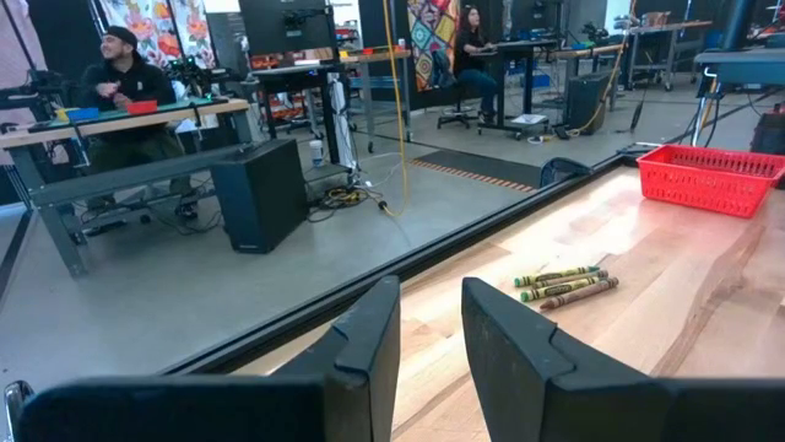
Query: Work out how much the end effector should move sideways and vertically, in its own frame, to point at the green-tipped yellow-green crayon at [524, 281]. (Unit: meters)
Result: 0.117 meters to the right, then 0.133 meters down.
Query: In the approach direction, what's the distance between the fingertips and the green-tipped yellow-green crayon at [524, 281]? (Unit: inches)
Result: 10.1 inches.
